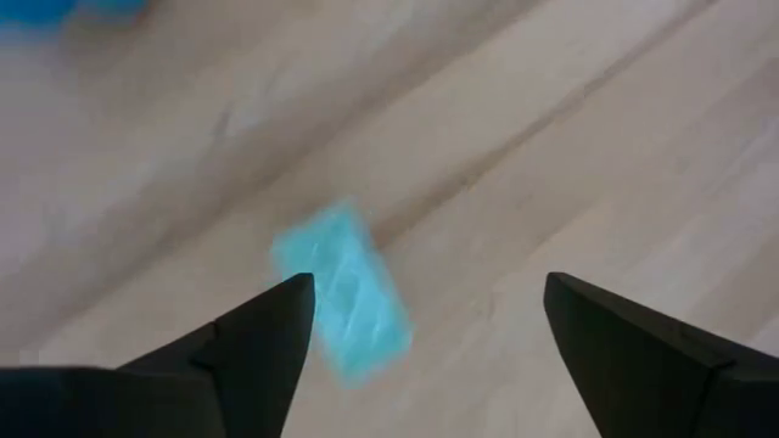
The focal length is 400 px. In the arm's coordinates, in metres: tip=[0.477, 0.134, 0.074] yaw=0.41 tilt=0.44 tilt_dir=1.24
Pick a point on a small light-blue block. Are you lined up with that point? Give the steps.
Small light-blue block: at (343, 302)
Where the gripper would land: (377, 262)
Offset right in the picture ≈ -0.014 m
Offset up in the picture ≈ -0.015 m
Picture right, in the arm's axes = (cos(yaw), sin(yaw)) = (cos(0.41), sin(0.41)) = (0.917, 0.399)
Picture up, in the arm's axes = (-sin(yaw), cos(yaw)) = (-0.399, 0.917)
Move = offset right × picture right + offset up × picture up = -0.014 × (0.917, 0.399) + (-0.015) × (-0.399, 0.917) = (-0.007, -0.019) m
Goal = tip + move = (0.477, 0.134) + (-0.007, -0.019) = (0.470, 0.115) m
Length of the move = √((-0.007)² + (-0.019)²) = 0.02025 m
Lined up (within 0.02 m)? 0.02025 ≥ 0.02, so no
